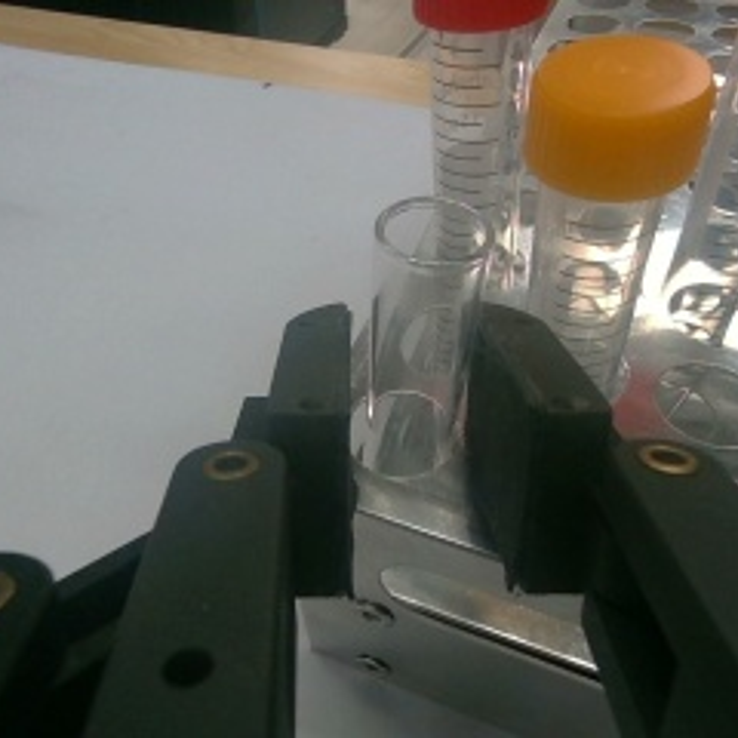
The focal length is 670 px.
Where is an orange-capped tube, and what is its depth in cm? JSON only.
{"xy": [622, 87], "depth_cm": 7.5}
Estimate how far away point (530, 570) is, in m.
0.083
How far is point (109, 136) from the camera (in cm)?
32.9
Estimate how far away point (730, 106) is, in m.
0.120
